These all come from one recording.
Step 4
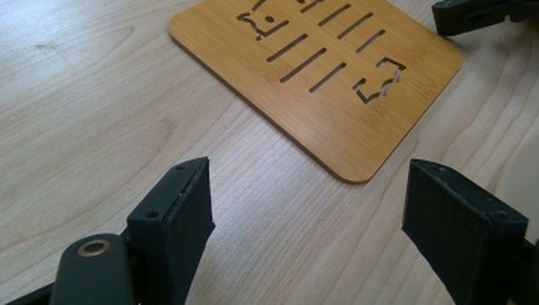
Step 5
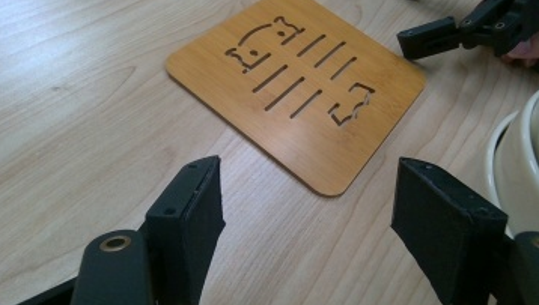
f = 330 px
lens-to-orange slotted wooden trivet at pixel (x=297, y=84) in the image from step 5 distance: 22.0 centimetres.
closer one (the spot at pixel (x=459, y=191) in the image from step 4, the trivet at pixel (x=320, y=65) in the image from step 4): The spot at pixel (x=459, y=191) in the image from step 4.
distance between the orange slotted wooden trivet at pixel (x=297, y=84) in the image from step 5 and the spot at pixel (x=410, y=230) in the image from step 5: 14.7 centimetres.
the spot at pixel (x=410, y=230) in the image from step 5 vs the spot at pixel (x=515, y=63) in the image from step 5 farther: The spot at pixel (x=515, y=63) in the image from step 5.
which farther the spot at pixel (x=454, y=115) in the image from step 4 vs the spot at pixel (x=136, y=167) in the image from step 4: The spot at pixel (x=454, y=115) in the image from step 4.
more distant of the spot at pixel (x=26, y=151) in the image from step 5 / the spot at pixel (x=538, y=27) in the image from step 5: The spot at pixel (x=538, y=27) in the image from step 5.
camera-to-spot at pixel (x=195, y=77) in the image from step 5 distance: 21.0 centimetres.
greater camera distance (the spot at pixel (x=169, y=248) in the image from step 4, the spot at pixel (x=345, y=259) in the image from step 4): The spot at pixel (x=345, y=259) in the image from step 4.
